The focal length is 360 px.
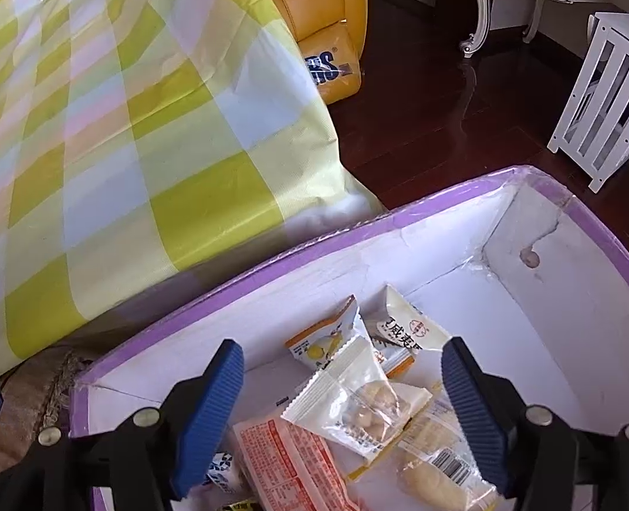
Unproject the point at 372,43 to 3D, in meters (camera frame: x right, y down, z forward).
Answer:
(0.225, -0.874, 1.294)

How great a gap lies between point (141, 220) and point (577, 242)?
0.25 m

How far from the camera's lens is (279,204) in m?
0.17

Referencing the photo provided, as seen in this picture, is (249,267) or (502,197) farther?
(502,197)

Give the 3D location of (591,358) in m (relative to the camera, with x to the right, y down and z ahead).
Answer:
(0.195, 0.074, 0.194)

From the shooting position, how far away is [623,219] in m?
0.78

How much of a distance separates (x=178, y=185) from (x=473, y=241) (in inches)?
7.94

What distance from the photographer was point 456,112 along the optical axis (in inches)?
41.05

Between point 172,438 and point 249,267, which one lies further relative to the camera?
point 249,267

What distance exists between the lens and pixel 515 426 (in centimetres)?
6.4

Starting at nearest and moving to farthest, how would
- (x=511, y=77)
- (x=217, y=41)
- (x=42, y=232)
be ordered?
(x=42, y=232) < (x=217, y=41) < (x=511, y=77)

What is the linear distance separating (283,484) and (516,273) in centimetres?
22.4

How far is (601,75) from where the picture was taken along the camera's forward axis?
2.129 feet

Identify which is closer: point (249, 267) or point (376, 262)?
point (249, 267)

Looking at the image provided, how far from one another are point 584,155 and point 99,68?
3.713 feet

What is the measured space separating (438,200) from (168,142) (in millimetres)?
154

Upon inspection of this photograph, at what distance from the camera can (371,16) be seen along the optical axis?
1439 millimetres

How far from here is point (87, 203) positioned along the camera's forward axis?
0.18 metres

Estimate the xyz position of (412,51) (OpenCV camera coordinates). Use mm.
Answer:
(380, -824, 1249)

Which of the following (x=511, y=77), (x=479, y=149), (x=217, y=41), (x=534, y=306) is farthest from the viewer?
(x=511, y=77)

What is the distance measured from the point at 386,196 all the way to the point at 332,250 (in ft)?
2.49

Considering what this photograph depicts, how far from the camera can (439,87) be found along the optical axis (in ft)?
3.67

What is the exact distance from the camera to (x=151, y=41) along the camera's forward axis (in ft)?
0.78
